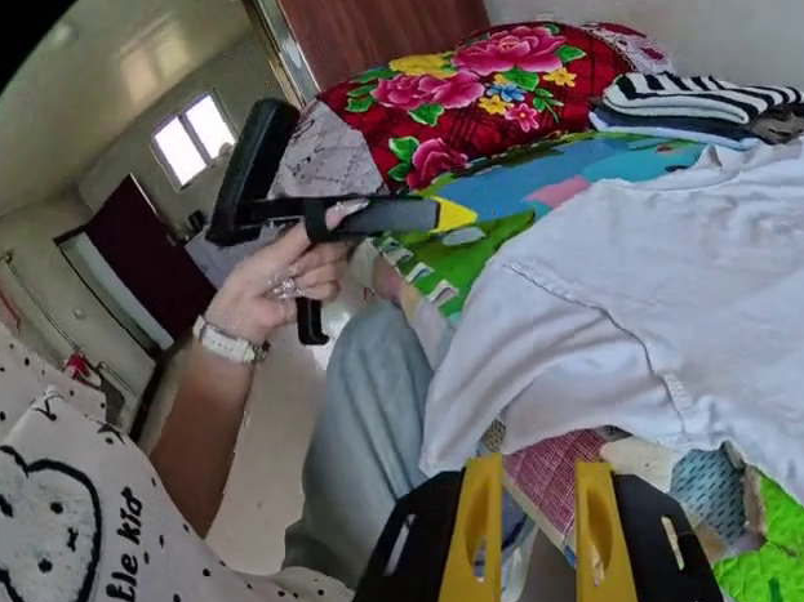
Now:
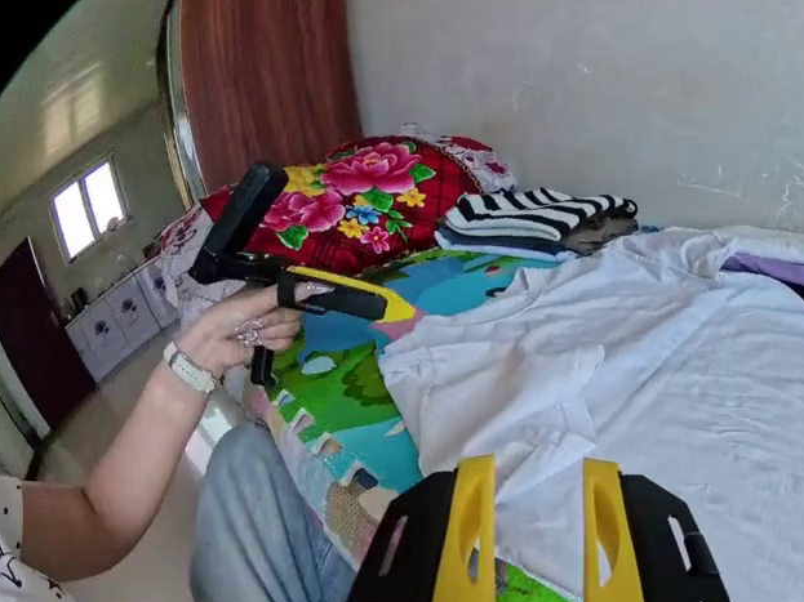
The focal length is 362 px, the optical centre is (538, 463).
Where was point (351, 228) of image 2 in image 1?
[493, 105]
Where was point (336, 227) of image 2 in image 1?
[476, 104]
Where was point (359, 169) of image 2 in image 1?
[496, 51]
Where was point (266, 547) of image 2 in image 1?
[396, 438]
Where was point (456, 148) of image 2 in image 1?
[605, 32]
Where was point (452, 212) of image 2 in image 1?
[610, 90]
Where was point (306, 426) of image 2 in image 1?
[448, 299]
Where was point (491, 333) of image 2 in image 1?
[687, 200]
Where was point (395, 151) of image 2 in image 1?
[535, 34]
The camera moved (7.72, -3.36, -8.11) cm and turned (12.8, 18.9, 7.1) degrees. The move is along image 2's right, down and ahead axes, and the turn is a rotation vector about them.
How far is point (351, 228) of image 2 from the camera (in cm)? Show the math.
Match in image 1: (493, 105)
Lens distortion: too large to triangulate
Depth by eye ≈ 69.1 cm
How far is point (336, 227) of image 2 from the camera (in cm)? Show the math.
Match in image 1: (476, 104)
Lens distortion: too large to triangulate
Depth by eye ≈ 67.0 cm
